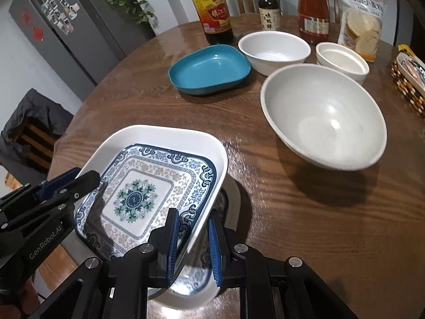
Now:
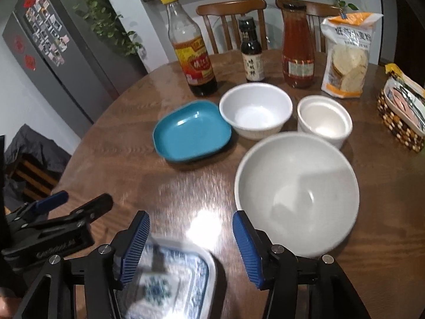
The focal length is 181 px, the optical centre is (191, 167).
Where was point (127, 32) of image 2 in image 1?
[139, 1]
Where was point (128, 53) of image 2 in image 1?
[139, 21]
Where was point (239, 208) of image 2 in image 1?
[268, 115]
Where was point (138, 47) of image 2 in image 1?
[150, 16]
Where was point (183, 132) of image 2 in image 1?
[200, 70]
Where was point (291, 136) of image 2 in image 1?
[314, 66]
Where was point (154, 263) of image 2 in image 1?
hidden
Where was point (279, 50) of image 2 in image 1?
[294, 16]
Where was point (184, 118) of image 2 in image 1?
[200, 60]
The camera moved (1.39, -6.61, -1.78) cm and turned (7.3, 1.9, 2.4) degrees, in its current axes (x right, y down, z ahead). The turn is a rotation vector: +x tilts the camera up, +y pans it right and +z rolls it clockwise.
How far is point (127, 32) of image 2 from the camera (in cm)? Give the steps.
In image 1: (139, 1)
Lens distortion: too large to triangulate
Depth by eye ≈ 98.8 cm
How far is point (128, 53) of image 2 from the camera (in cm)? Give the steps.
In image 1: (139, 21)
Lens distortion: too large to triangulate
Depth by eye ≈ 107.6 cm
